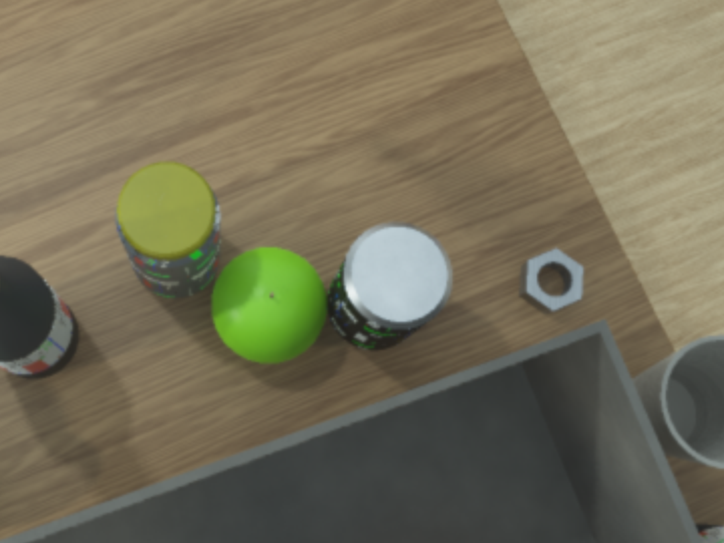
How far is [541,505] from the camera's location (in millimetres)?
780

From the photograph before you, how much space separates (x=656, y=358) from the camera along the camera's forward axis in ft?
2.665

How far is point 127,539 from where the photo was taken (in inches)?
29.18

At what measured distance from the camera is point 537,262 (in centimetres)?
79.3
